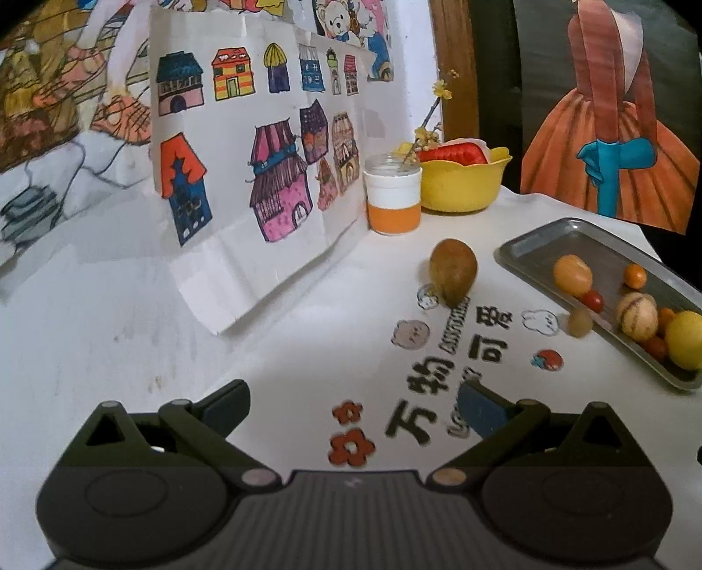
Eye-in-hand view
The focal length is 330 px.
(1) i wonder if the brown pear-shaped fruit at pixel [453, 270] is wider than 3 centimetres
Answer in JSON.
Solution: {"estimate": true}
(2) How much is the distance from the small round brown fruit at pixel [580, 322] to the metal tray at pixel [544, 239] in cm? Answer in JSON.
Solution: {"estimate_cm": 19.7}
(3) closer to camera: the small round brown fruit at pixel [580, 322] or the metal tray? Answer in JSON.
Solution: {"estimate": "small round brown fruit"}
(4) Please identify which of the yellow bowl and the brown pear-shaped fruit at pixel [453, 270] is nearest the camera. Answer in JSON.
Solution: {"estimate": "brown pear-shaped fruit"}
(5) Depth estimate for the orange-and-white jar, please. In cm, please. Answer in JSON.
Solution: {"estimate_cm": 43.3}
